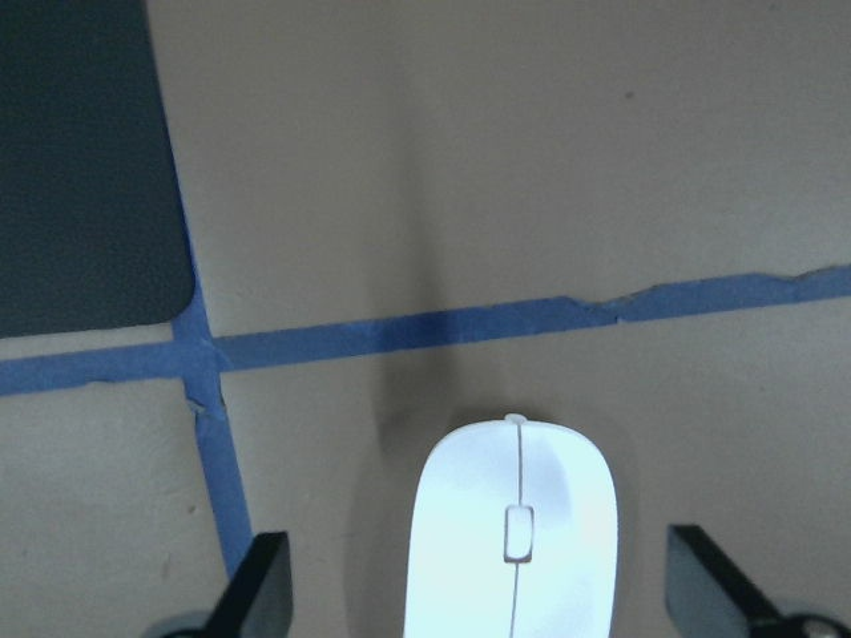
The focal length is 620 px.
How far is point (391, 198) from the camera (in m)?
0.161
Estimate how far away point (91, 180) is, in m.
0.155
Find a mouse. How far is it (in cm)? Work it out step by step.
Pixel: (512, 550)
Edge pixels: (411, 525), (616, 525)
Span in pixels = 616 − 411 = 205 px
Actual span ≈ 5.6 cm
Depth = focal length × actual span / span in pixels = 620 × 5.6 / 205 = 16.9 cm
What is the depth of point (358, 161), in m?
0.159
